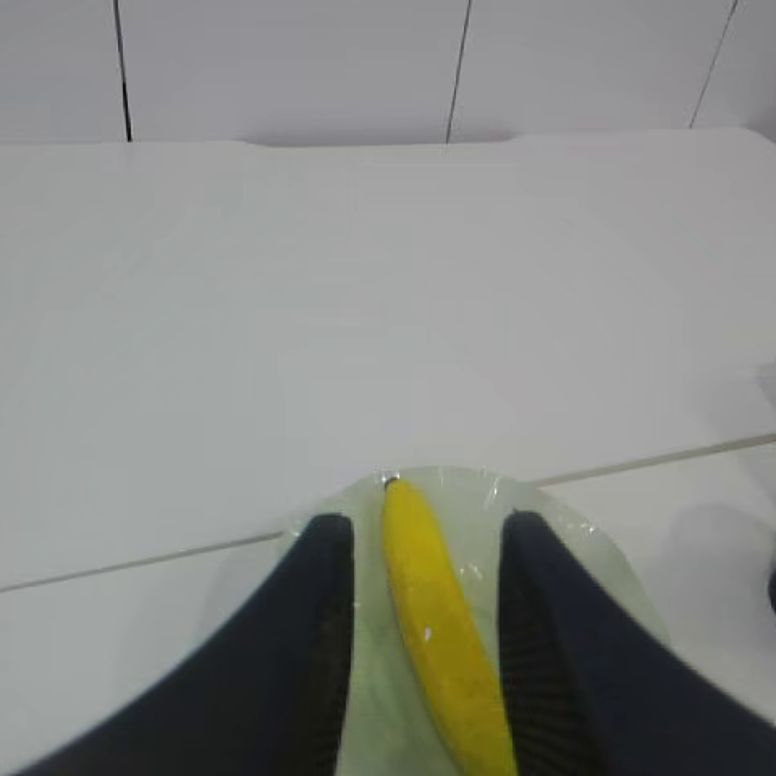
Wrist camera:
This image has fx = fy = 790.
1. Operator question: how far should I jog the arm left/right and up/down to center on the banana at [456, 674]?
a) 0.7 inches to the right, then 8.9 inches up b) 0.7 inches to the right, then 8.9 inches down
b) 0.7 inches to the right, then 8.9 inches down
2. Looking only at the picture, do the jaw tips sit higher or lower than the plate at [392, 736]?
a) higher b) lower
a) higher
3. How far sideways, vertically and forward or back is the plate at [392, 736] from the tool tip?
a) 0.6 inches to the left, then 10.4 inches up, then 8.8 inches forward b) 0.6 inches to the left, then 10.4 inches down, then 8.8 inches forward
b) 0.6 inches to the left, then 10.4 inches down, then 8.8 inches forward
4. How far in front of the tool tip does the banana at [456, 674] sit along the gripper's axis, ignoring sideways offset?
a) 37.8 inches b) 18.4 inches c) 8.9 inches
c) 8.9 inches
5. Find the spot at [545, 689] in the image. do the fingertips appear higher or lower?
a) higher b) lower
a) higher
